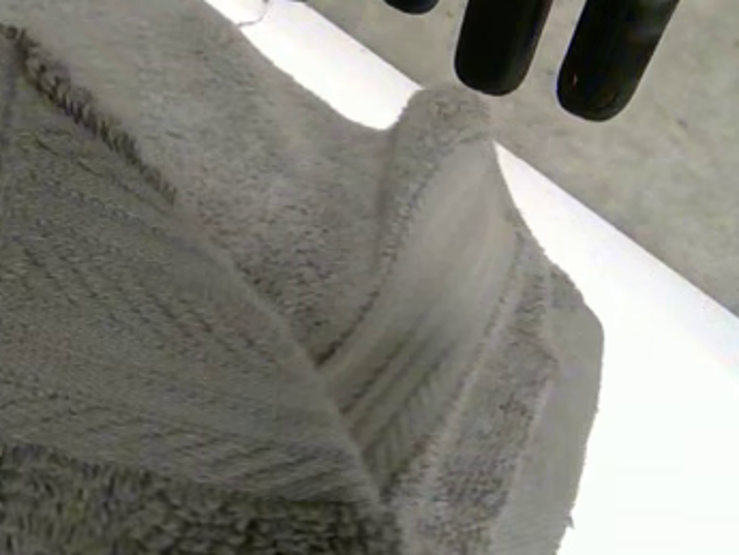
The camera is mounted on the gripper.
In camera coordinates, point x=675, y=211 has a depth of 62.8 cm.
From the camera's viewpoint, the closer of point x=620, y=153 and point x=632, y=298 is point x=632, y=298.
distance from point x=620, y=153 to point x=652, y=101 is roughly 4.1 cm
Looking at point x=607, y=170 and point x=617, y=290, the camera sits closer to point x=617, y=290.
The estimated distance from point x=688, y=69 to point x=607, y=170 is 8.6 cm.
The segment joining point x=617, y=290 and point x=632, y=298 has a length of 1.1 cm.
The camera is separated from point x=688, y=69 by 60.4 cm.
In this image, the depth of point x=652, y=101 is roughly 61.6 cm.
